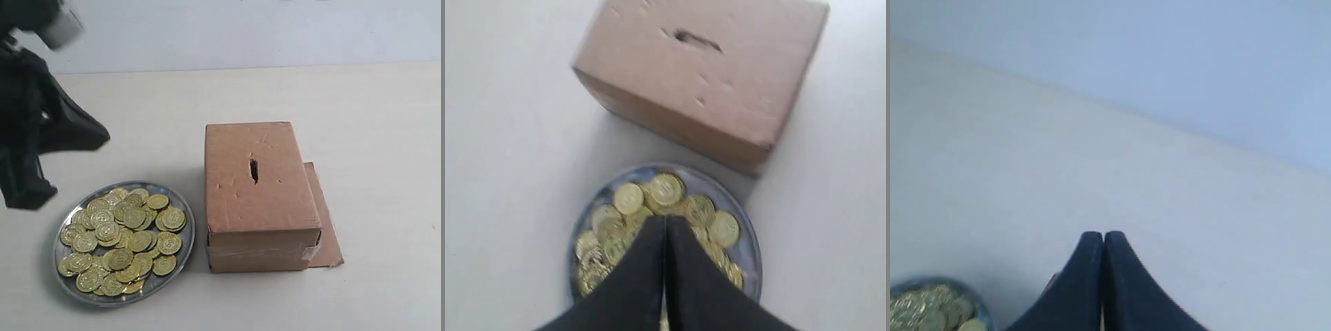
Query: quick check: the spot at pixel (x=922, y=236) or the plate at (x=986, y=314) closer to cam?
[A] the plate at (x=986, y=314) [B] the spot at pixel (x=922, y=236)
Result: A
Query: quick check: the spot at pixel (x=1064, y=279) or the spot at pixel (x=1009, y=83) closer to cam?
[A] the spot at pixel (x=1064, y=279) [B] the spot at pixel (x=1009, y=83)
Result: A
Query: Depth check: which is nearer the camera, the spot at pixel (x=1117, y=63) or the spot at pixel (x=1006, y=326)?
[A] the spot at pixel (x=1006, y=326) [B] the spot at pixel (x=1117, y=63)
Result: A
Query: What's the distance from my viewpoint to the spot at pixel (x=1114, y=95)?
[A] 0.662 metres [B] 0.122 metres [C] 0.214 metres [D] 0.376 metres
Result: A
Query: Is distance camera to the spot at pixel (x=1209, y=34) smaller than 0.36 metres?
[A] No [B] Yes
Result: A
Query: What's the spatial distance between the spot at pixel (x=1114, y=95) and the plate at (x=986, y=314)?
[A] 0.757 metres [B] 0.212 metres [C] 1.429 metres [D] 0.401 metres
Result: D
